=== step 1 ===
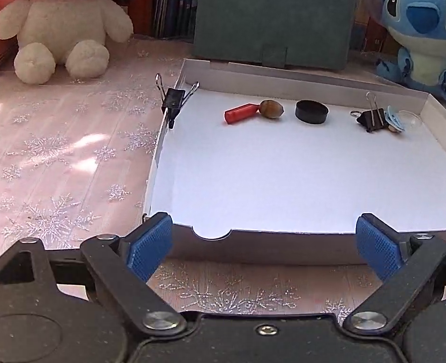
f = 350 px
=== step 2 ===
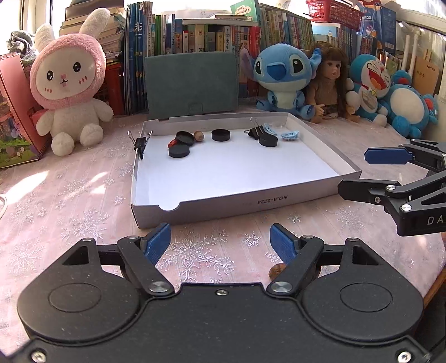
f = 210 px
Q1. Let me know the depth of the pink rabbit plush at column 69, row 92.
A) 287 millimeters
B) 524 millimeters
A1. A

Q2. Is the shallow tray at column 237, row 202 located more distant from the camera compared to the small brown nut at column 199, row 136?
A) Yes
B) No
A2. B

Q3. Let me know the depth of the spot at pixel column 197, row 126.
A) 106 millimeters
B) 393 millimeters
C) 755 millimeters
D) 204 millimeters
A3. B

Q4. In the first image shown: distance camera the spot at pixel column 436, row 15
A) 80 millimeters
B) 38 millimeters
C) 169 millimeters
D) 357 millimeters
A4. D

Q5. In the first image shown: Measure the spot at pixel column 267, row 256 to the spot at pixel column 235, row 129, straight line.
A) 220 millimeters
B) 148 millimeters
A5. B

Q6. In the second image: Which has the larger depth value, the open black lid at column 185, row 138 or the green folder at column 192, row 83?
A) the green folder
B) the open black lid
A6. A

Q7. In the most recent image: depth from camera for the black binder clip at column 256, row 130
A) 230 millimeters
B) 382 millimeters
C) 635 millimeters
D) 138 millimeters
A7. B

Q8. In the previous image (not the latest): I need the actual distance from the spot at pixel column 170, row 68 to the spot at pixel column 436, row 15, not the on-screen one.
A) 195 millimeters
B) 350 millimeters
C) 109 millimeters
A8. B

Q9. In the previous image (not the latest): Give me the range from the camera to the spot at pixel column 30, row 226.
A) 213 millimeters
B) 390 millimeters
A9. A

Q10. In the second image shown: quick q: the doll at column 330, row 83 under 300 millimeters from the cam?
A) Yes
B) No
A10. B

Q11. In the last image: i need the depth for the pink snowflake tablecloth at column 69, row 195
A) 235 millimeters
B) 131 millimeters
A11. A

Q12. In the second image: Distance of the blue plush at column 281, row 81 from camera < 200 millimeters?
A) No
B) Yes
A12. A

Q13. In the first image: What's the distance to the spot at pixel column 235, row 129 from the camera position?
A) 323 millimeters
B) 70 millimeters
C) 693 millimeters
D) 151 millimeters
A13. A

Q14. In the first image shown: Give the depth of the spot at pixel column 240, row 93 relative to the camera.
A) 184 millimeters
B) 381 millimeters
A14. B

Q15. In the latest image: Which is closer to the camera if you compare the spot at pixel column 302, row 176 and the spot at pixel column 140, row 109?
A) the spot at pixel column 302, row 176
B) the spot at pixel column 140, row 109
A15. A

